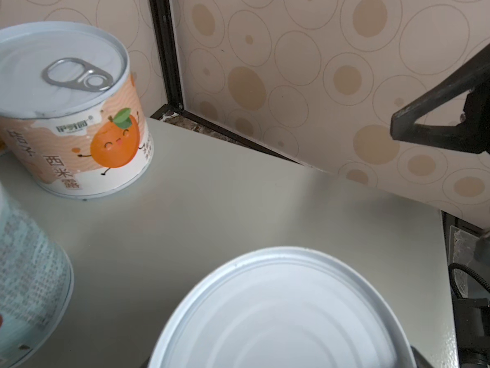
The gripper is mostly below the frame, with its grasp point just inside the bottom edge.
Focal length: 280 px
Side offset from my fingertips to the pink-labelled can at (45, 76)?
left 117 millimeters
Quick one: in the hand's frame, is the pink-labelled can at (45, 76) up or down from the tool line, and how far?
up 78 millimeters
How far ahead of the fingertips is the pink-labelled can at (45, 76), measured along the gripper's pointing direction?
89 millimeters
